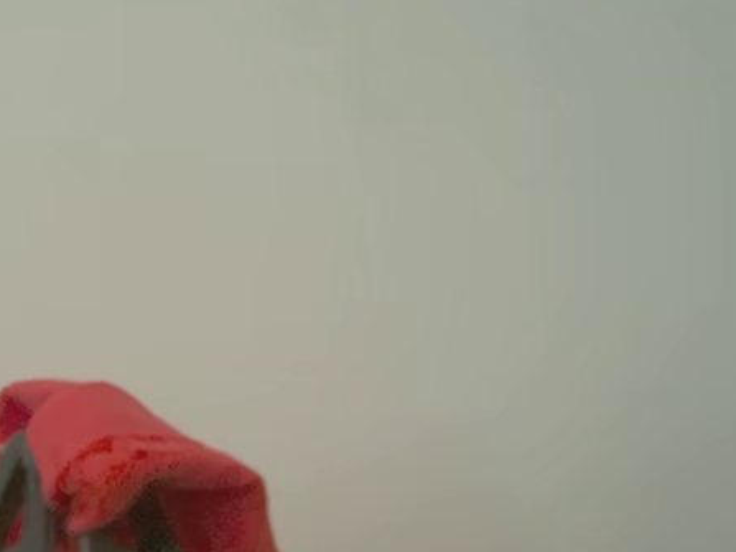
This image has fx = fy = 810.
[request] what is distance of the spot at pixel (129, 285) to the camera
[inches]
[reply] 14.4 inches.
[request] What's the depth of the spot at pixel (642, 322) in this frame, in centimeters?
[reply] 29.1 centimeters.
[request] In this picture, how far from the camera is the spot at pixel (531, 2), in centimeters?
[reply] 35.0 centimeters.
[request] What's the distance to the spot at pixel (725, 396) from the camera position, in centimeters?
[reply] 28.7 centimeters.
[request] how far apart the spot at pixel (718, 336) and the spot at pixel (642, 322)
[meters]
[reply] 0.021 meters.
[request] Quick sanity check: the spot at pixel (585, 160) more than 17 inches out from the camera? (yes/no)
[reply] No.
